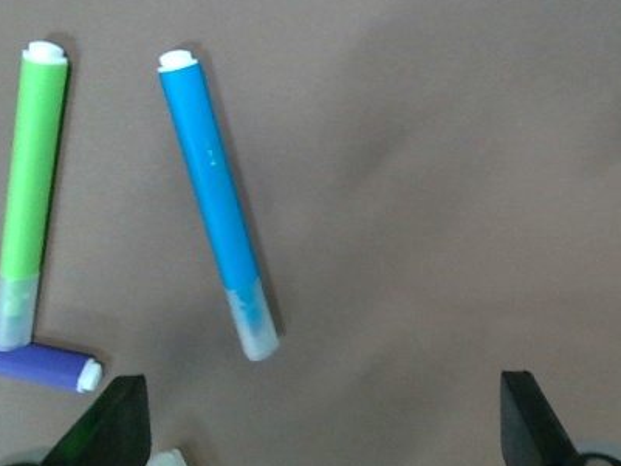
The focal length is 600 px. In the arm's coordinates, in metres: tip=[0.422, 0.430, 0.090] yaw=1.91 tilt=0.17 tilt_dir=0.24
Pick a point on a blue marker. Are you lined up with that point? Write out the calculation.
Blue marker: at (183, 81)
Spot straight below the gripper: (340, 241)
Offset right in the picture ~ -0.055 m
Offset up in the picture ~ 0.071 m
Picture right, in the arm's axes = (cos(yaw), sin(yaw)) = (cos(1.91), sin(1.91)) = (-0.333, 0.943)
Picture up, in the arm's axes = (-sin(yaw), cos(yaw)) = (-0.943, -0.333)
Move = offset right * picture right + offset up * picture up = -0.055 * (-0.333, 0.943) + 0.071 * (-0.943, -0.333) = (-0.049, -0.076) m
New position = tip + move = (0.422, 0.430) + (-0.049, -0.076) = (0.373, 0.354) m
Length of the move = sqrt((-0.049)**2 + (-0.076)**2) = 0.090 m
Lined up (within 0.02 m)? 0.090 >= 0.02, so no
